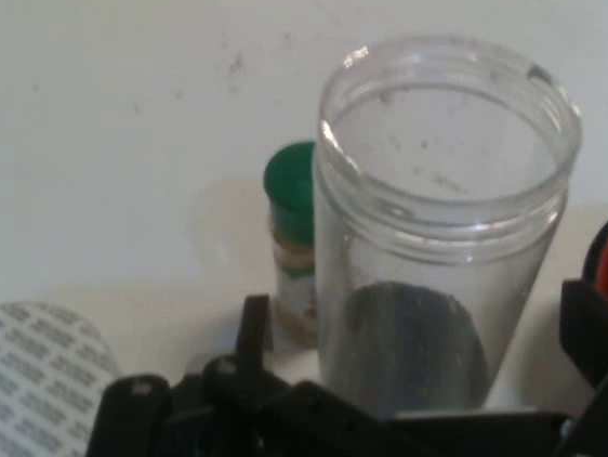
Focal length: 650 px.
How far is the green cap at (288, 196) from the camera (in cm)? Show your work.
True size ≈ 3.6 cm
Opposite edges: (288, 237), (289, 145)
Apparent size = √((289 - 288)² + (237 - 145)²) = 92 px
Distance = focal length × true size / apparent size = 650 × 3.6 / 92 = 25.4 cm
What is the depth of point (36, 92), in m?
0.435
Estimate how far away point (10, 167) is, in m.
0.389
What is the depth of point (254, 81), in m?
0.439
